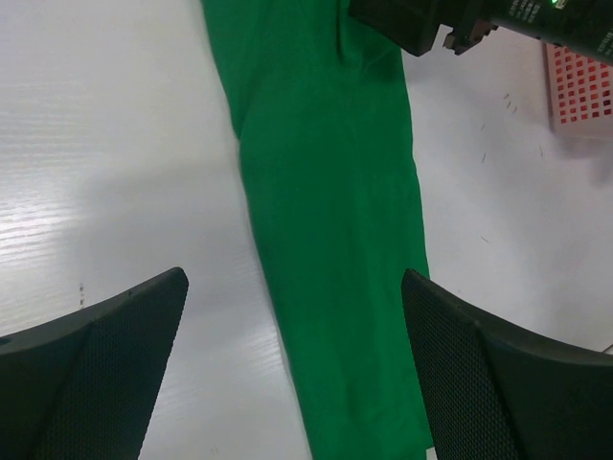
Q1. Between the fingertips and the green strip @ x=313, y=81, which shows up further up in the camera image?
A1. the green strip @ x=313, y=81

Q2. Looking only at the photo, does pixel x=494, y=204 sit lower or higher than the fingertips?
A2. higher

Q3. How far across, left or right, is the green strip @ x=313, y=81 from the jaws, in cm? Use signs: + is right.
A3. +1.0

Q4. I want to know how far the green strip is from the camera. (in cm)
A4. 31.6

